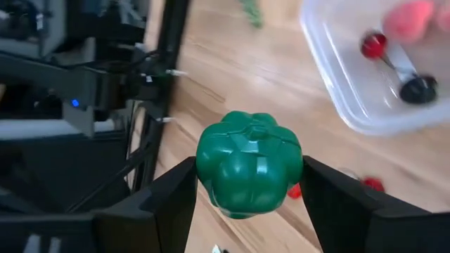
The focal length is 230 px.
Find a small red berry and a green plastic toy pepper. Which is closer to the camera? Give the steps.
Small red berry: at (374, 45), depth ≈ 20.2 cm
Green plastic toy pepper: at (249, 150), depth ≈ 9.1 cm
Compare the depths: 9.1 < 20.2
Closer: green plastic toy pepper
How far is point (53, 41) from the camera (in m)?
0.84
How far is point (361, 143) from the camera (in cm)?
22.8
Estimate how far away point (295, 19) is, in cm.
27.9
